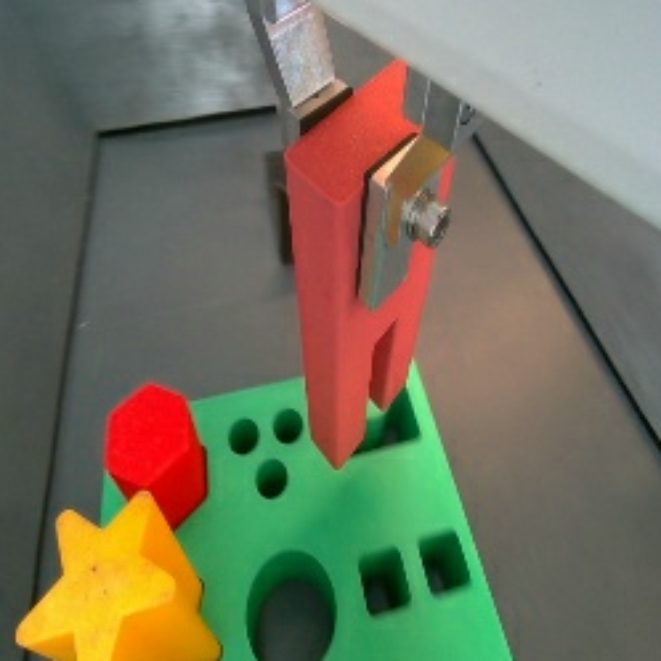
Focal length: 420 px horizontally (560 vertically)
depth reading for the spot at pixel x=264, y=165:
52.5cm
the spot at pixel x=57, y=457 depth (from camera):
32.8cm
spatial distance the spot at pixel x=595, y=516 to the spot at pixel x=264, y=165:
44.2cm
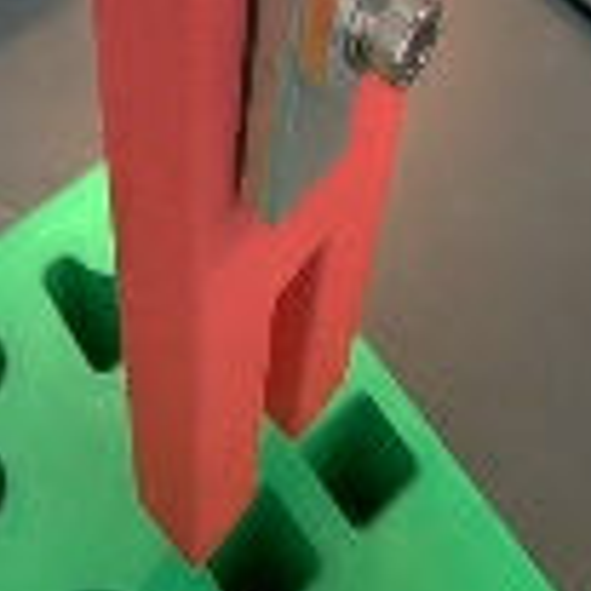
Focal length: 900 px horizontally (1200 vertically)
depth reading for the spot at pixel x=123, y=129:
13.8cm
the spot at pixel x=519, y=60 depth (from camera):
42.6cm
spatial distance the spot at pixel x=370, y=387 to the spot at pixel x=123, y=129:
16.0cm
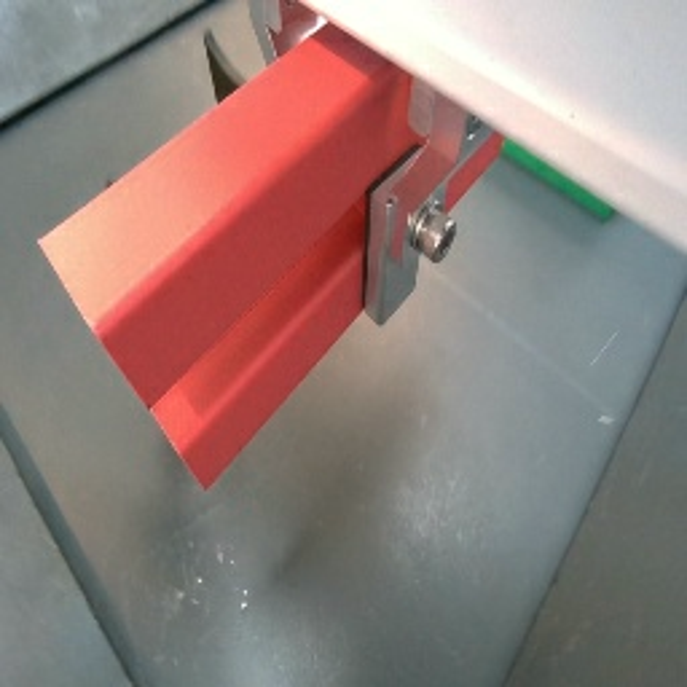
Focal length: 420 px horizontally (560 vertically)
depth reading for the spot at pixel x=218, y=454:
12.4cm
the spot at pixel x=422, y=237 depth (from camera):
12.4cm
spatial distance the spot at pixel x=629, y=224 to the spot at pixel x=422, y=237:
27.4cm
